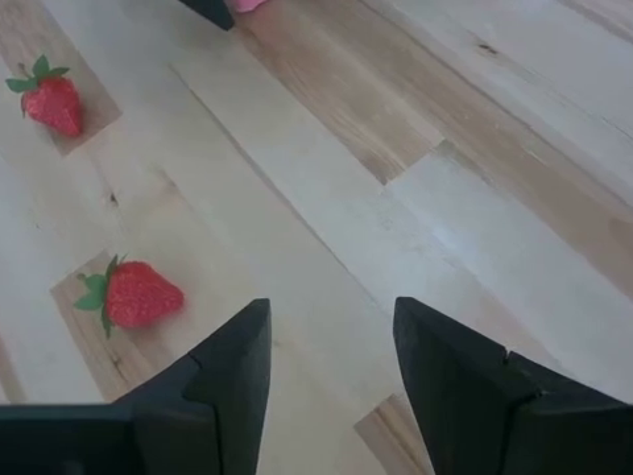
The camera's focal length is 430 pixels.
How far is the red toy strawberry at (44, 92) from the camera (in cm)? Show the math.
True size: about 4.2 cm
Edge pixels: (33, 66), (62, 133)
Size in pixels = sqrt((62 - 33)^2 + (133 - 66)^2) = 73 px
Depth = focal length * true size / size in pixels = 430 * 4.2 / 73 = 24.7 cm
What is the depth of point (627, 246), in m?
0.196
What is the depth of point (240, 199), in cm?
23.6
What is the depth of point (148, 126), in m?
0.264
